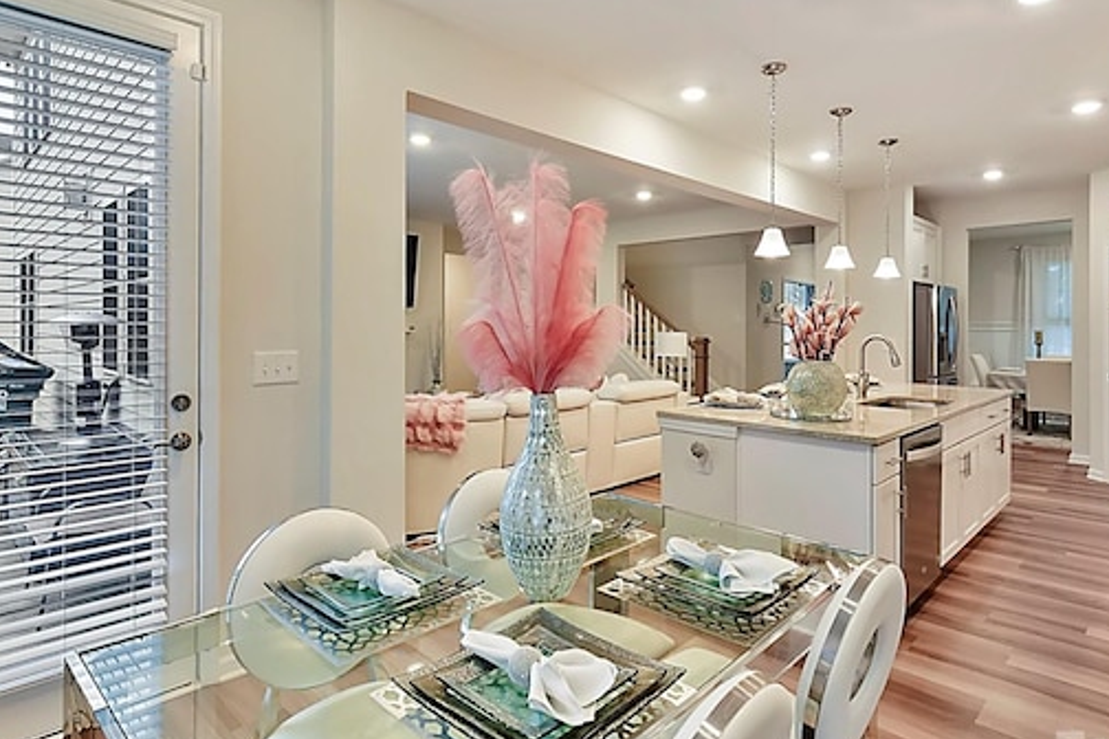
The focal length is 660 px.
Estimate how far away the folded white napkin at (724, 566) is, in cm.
156.2
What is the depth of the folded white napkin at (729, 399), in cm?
374.3
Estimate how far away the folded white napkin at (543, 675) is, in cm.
104.4
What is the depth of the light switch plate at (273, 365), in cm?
248.6
